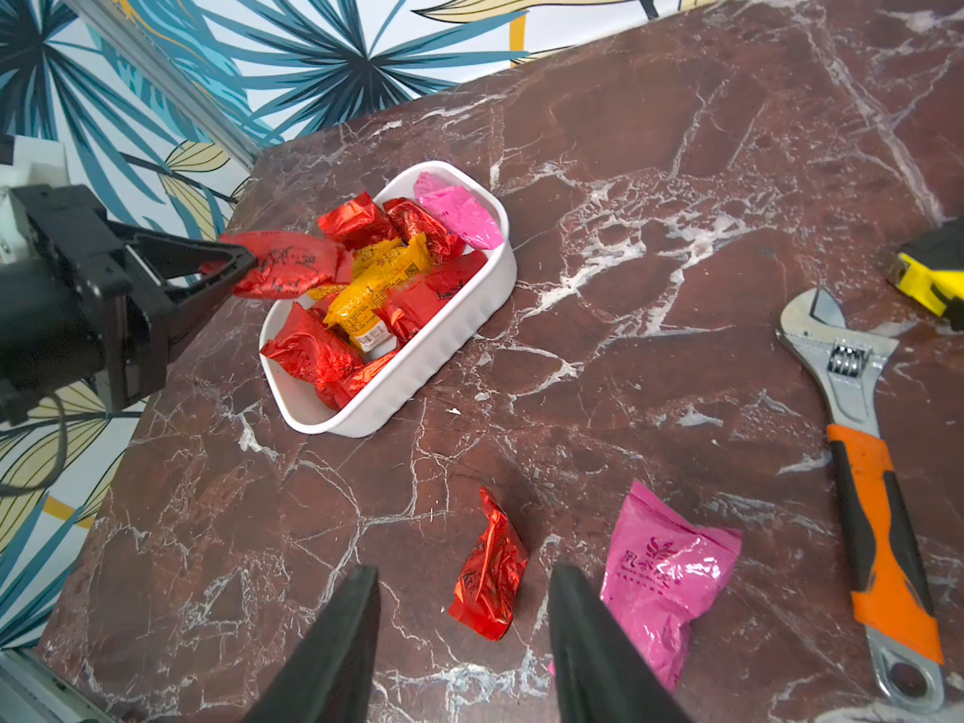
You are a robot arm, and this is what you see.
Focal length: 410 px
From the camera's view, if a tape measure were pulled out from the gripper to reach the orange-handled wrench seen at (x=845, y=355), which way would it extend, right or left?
right
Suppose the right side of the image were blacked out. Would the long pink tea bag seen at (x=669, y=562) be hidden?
yes
